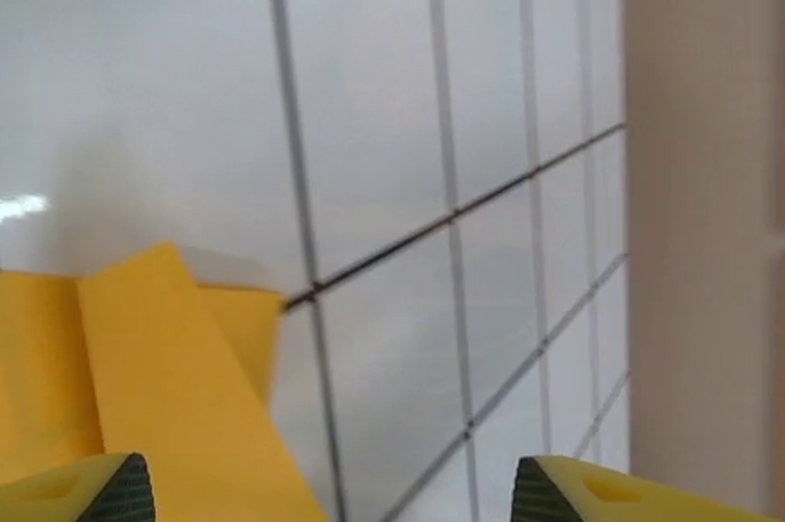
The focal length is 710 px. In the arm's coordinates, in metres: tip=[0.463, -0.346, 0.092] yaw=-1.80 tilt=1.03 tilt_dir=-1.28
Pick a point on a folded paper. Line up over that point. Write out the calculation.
Folded paper: at (174, 422)
Spot straight below the gripper: (1, 398)
Error right in the picture ≈ 0.033 m
Error up in the picture ≈ -0.011 m
Picture right, in the arm's axes = (cos(yaw), sin(yaw)) = (cos(-1.80), sin(-1.80)) = (-0.227, -0.974)
Picture up, in the arm's axes = (-sin(yaw), cos(yaw)) = (0.974, -0.227)
Move = error right * picture right + error up * picture up = 0.033 * (-0.227, -0.974) + (-0.011) * (0.974, -0.227) = (-0.018, -0.030) m
New position = tip + move = (0.463, -0.346) + (-0.018, -0.030) = (0.445, -0.376) m
Distance to move = sqrt((-0.018)^2 + (-0.030)^2) = 0.035 m
Lined up already (within 0.02 m)? 0.035 >= 0.02, so no
